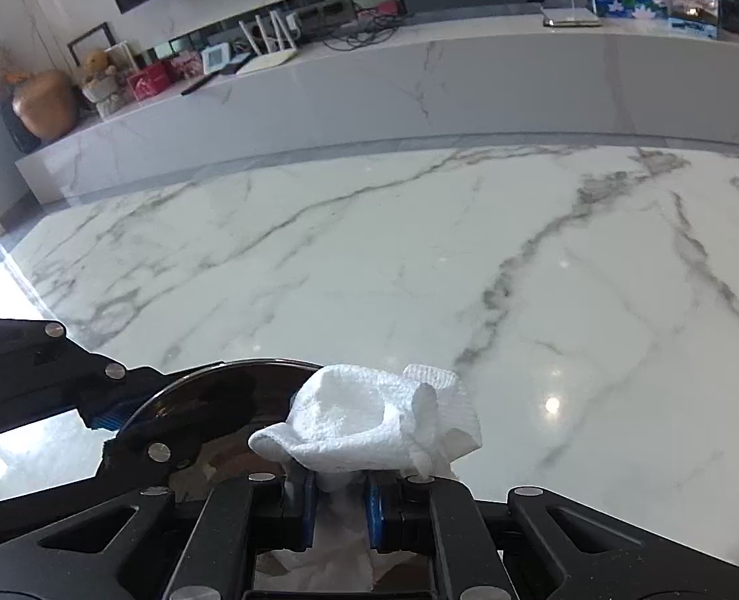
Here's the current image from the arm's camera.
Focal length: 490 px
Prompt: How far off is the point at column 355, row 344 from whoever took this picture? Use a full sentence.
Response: The picture puts the point at column 355, row 344 at a depth of 12.3 inches.

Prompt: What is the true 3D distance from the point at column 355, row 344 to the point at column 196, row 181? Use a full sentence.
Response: The straight-line distance between the point at column 355, row 344 and the point at column 196, row 181 is 15.6 inches.

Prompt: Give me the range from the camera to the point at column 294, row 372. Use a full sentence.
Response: From where the picture was taken, the point at column 294, row 372 is about 6.7 inches away.

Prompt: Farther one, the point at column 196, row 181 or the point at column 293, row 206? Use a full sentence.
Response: Comparing the point at column 196, row 181 with the point at column 293, row 206, the object at greater depth is the point at column 196, row 181.

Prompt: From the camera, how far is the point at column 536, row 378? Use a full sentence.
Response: From the viewpoint of this photo, the point at column 536, row 378 is 10.2 inches away.

